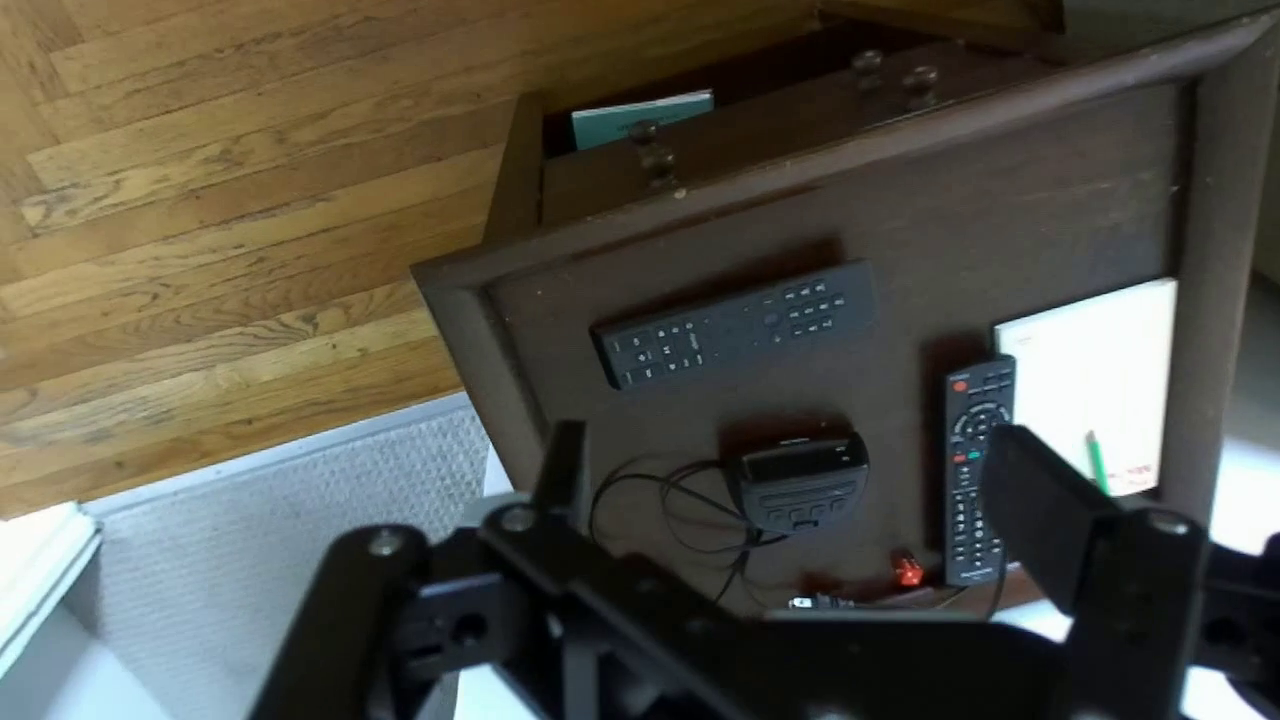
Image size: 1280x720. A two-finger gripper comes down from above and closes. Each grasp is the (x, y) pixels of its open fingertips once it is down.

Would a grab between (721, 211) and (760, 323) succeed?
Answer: No

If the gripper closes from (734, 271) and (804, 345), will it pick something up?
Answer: Yes

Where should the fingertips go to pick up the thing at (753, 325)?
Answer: [[708, 267], [751, 369]]

